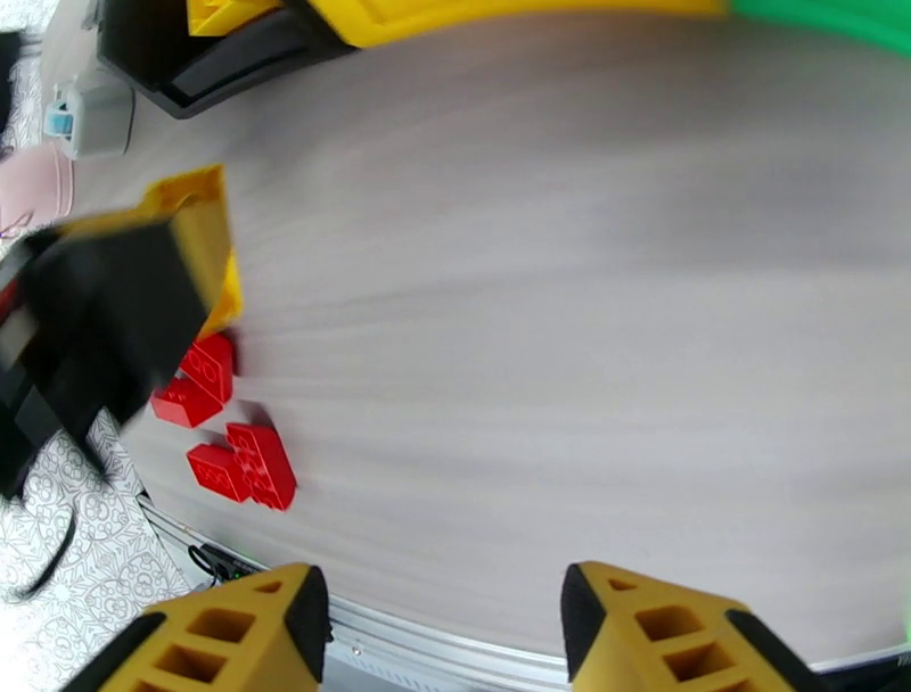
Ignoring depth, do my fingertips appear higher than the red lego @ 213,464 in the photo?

no

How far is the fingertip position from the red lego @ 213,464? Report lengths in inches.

11.3

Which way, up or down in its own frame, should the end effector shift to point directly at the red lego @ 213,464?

down

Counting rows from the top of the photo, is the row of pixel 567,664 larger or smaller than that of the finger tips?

larger

